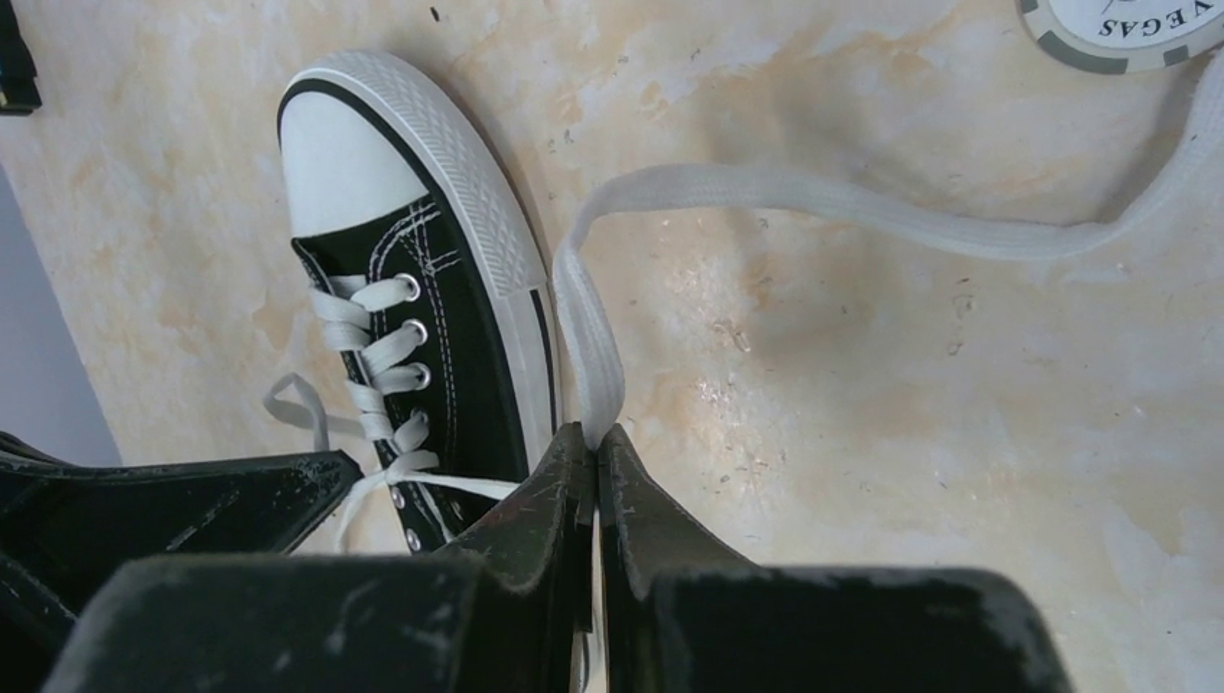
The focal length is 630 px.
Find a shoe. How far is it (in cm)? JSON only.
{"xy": [414, 244], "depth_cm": 19.1}
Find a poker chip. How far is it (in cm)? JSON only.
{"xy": [1115, 36], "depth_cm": 11.5}
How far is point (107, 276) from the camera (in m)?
0.431
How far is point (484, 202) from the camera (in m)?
0.191
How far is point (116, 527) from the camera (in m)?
0.184
